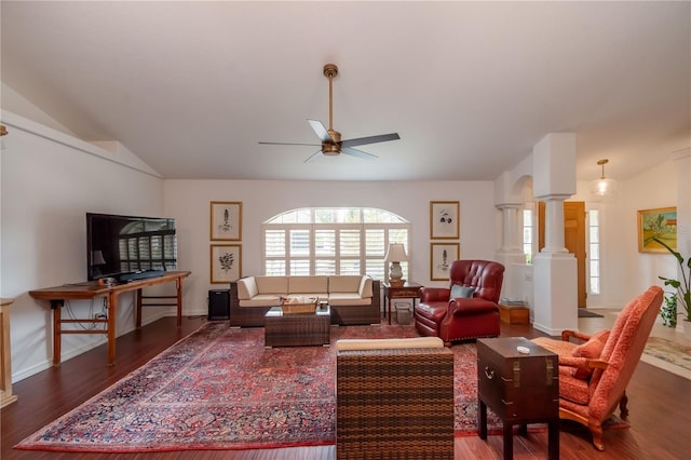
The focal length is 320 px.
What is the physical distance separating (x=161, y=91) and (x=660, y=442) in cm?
534

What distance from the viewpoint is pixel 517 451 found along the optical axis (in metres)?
2.10

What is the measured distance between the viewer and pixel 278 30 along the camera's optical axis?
9.60ft

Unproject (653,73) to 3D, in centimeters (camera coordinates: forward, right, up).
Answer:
(342, 329, 166)

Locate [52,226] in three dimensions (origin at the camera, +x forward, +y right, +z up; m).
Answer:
(3.56, -3.25, 0.04)

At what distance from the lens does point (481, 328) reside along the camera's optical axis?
4.10m

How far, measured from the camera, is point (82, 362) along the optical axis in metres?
3.58

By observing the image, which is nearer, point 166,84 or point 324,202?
point 166,84

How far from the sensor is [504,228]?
19.5 ft

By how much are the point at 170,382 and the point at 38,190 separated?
2473 millimetres

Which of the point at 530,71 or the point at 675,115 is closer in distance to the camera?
the point at 530,71

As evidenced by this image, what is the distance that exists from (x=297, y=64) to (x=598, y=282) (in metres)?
6.76

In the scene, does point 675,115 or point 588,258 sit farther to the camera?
point 588,258

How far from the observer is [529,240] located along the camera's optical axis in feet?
20.4

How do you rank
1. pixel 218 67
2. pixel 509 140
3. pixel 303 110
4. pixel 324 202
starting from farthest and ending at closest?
pixel 324 202 > pixel 509 140 > pixel 303 110 > pixel 218 67

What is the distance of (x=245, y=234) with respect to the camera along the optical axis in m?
5.93

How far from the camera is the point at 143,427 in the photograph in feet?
7.69

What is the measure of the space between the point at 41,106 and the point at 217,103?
1990mm

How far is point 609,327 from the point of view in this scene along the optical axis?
4941 millimetres

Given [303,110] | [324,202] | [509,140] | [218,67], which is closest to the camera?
[218,67]

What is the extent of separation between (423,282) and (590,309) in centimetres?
325

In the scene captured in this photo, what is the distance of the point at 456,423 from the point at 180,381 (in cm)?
249

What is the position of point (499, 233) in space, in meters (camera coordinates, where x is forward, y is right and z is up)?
(6.05, 2.90, -0.07)
